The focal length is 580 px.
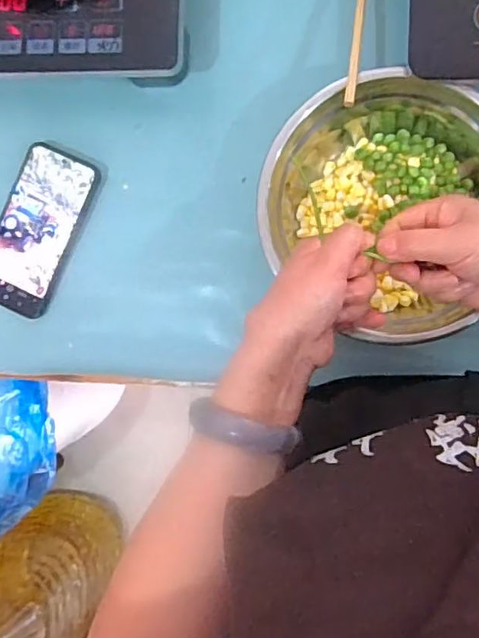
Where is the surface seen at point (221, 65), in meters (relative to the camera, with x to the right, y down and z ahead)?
(-0.017, -0.236, 0.524)

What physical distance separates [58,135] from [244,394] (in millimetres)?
338

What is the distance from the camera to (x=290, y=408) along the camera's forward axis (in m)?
0.377

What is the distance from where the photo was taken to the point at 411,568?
0.211 m

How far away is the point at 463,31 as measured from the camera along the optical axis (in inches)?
16.17

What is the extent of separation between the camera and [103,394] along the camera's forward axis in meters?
1.251

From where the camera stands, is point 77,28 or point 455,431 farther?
point 77,28

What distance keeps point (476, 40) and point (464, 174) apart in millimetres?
113

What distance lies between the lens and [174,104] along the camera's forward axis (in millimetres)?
535

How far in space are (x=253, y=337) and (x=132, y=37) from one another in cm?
28.2

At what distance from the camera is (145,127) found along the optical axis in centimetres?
54.1

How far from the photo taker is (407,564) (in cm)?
21.4

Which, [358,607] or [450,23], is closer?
[358,607]

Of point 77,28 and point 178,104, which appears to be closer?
point 77,28

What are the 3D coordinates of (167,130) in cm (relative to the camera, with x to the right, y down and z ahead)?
(-6.8, -17.8, 53.8)

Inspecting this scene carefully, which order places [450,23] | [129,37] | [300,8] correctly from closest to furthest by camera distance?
[450,23] → [129,37] → [300,8]

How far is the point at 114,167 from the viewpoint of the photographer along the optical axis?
545 mm

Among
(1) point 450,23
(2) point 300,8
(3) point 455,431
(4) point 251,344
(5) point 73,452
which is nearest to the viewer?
(3) point 455,431

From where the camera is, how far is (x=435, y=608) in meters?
0.193

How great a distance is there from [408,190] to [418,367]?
0.506 ft

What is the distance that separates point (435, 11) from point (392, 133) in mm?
107

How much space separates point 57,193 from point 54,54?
0.123m

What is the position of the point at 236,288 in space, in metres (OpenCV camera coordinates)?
(-0.002, -0.028, 0.535)
